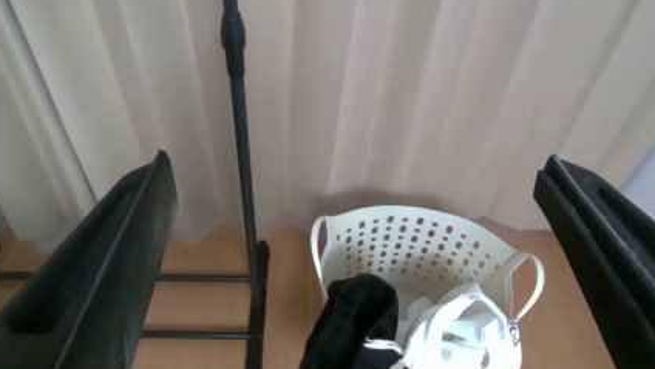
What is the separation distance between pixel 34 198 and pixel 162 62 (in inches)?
23.03

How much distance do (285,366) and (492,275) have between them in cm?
54.0

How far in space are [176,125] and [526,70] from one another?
77.7cm

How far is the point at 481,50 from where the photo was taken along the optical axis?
1.039 metres

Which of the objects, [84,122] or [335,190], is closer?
[84,122]

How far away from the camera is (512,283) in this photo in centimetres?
112.2

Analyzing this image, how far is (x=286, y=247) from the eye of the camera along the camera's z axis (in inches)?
57.83

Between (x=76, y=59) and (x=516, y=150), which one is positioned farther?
(x=516, y=150)

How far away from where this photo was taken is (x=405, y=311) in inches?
53.24

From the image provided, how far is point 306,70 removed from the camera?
3.598 feet

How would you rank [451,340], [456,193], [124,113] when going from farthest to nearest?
[456,193]
[124,113]
[451,340]

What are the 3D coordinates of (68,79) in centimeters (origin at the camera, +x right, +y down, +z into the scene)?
(-52.7, -21.4, 102.1)

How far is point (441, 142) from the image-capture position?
1254 mm

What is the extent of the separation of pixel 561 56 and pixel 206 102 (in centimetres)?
77.3

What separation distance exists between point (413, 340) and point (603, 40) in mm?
714

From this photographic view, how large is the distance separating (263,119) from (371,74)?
0.267m

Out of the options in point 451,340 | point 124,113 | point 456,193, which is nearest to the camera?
point 451,340

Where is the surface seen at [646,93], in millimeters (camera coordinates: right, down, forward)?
(723, -206, 1149)

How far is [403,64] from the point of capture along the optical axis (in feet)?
3.487

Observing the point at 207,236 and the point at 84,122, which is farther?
the point at 207,236

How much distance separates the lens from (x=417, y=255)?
4.193ft

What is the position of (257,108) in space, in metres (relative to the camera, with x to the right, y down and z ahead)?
(-0.156, -0.168, 1.125)

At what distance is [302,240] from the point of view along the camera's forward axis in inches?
58.77
